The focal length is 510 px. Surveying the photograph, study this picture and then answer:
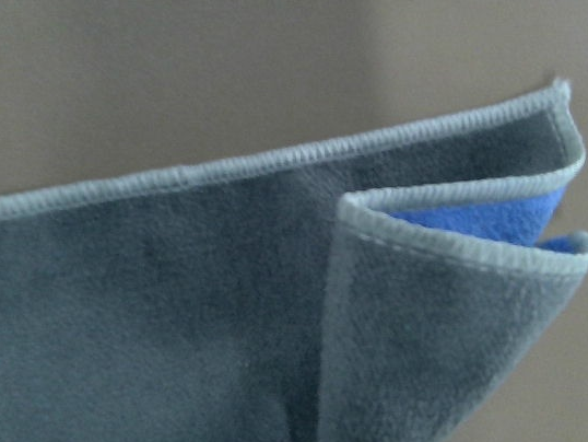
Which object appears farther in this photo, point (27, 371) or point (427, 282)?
point (27, 371)

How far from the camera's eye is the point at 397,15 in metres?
0.166

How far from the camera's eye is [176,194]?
15.9cm

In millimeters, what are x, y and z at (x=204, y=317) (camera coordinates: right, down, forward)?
(-29, 31, 163)

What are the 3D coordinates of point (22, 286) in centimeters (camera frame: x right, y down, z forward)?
(-8.2, 2.0, 15.3)

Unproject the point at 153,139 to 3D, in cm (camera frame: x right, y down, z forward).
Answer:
(-4.3, -2.5, 15.7)

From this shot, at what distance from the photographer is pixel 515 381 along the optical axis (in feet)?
0.615

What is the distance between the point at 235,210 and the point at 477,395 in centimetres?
9.2

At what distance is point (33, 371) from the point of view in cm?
15.4

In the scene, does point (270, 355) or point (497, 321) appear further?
point (270, 355)

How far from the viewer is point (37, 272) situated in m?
0.153

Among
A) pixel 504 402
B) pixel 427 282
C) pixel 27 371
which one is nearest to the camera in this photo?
pixel 427 282

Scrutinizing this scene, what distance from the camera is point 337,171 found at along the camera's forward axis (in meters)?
0.167

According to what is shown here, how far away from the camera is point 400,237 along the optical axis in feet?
0.439

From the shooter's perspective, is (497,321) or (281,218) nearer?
(497,321)

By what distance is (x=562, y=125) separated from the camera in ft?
0.587

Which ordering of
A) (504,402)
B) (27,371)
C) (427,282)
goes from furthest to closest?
(504,402)
(27,371)
(427,282)

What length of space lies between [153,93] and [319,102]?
5.2cm

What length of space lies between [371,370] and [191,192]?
77 millimetres

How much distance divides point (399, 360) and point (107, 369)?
0.090 metres

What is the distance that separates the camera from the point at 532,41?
0.175 metres

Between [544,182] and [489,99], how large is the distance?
0.112 ft
